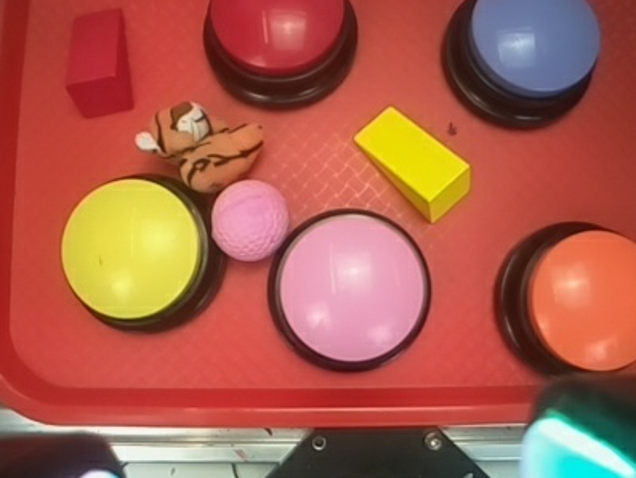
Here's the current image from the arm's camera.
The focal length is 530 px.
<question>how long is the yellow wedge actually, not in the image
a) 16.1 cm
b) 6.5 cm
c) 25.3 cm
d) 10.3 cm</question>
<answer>b)</answer>
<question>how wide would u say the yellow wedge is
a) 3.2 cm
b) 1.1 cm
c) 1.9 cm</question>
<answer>a)</answer>
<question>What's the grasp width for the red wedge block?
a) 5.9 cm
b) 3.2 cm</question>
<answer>b)</answer>
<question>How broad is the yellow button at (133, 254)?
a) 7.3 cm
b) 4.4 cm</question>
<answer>a)</answer>
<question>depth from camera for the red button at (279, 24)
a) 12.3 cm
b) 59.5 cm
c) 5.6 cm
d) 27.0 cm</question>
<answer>d)</answer>
